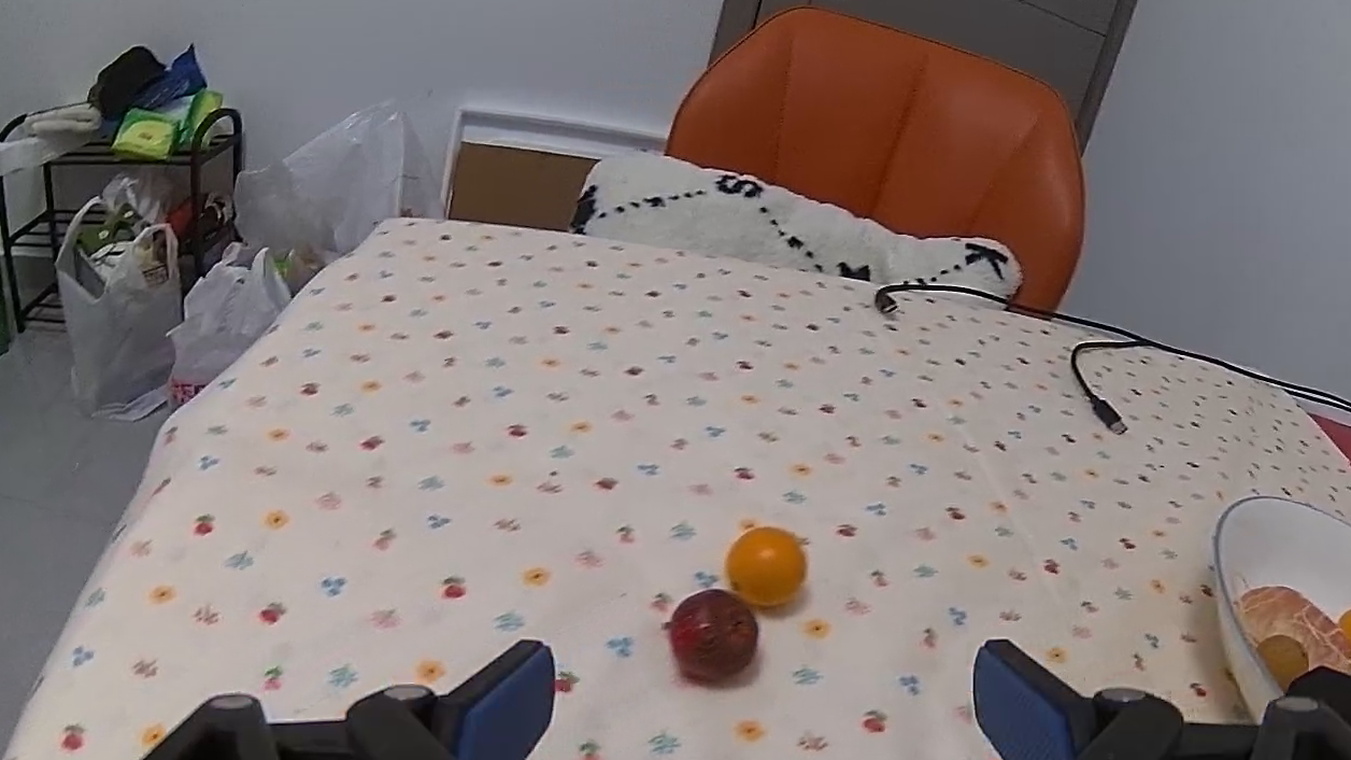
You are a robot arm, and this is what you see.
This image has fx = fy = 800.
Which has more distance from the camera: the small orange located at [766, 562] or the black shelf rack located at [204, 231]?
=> The black shelf rack
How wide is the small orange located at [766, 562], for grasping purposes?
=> About 1 in
